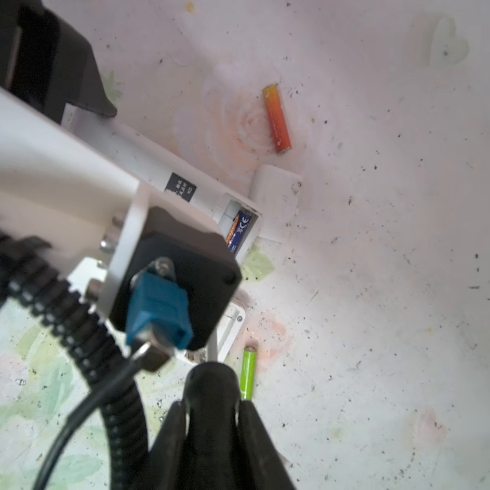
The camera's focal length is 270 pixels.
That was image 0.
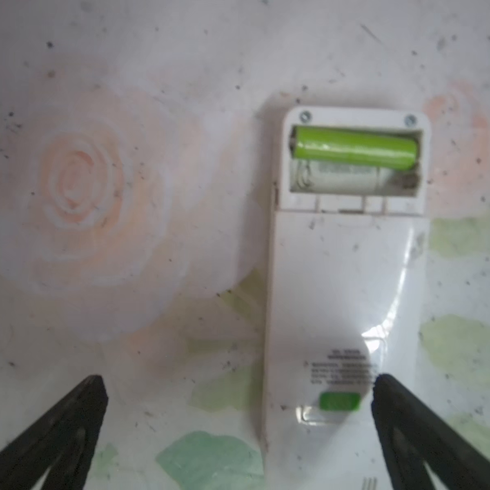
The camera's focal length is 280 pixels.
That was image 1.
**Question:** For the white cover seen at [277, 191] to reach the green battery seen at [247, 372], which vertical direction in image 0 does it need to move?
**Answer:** down

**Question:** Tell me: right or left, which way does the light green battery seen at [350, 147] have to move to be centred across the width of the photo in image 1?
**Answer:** left

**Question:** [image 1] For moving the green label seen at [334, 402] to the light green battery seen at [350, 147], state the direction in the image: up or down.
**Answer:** up

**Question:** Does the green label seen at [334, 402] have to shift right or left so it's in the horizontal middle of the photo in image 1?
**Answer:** left

